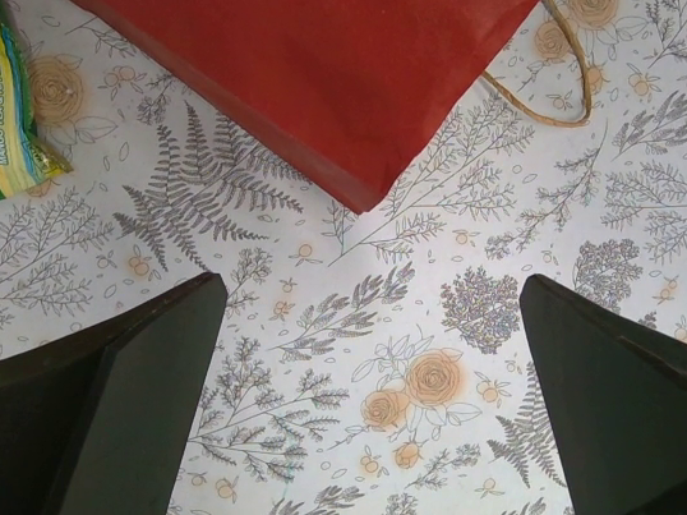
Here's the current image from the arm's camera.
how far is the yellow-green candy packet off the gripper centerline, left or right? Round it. Left: 21 centimetres.
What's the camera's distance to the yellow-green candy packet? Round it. 28 centimetres.
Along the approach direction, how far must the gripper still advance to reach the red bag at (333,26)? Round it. 9 centimetres.
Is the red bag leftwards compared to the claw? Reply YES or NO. YES.
